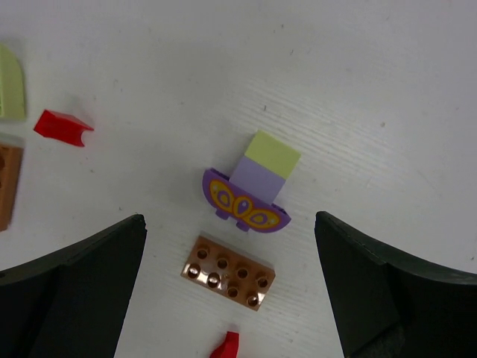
Suppose the camera were aimed squarely at the lime-yellow lego at (12, 97). Which way, right or left, should it pan to center the lilac brick at (250, 177)?
A: left B: right
B: right
On a mirror-reversed display of this view, which side of the lime-yellow lego at (12, 97) would the lilac brick at (250, 177) show up on, left or right?
A: left B: right
A: left
Which is safer from a crop that removes the bottom part of the photo, the lime-yellow lego at (12, 97) or the lilac brick at (250, 177)?
A: the lime-yellow lego B: the lilac brick
A: the lime-yellow lego
